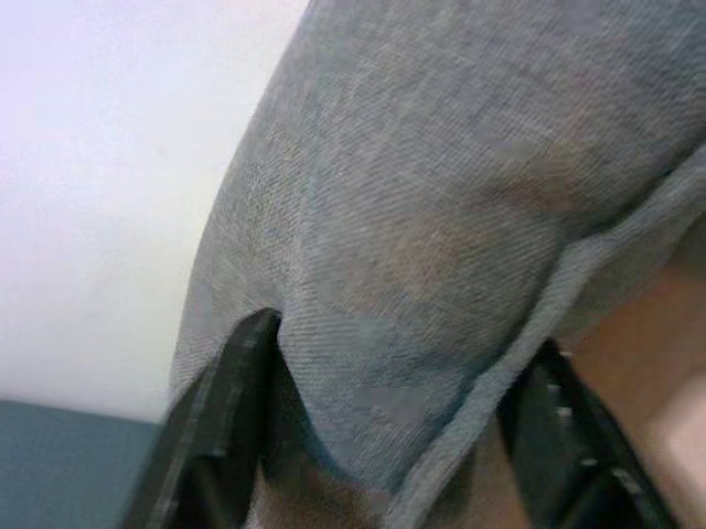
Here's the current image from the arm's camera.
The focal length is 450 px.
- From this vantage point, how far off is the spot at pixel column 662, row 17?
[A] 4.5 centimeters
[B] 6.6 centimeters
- [B]
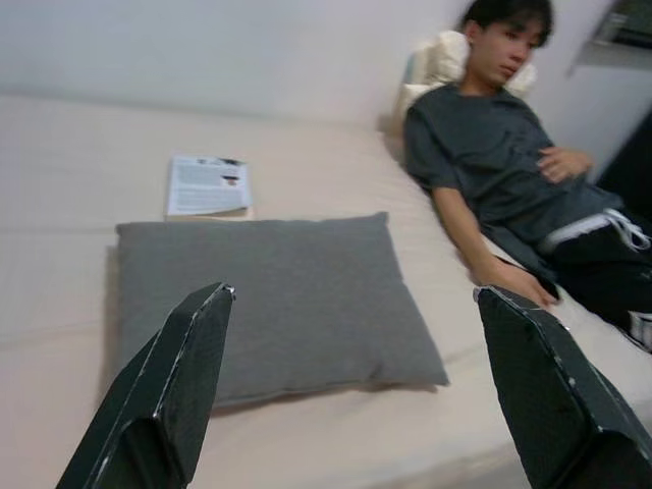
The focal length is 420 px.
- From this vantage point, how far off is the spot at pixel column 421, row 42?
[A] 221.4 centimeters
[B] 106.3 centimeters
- [B]
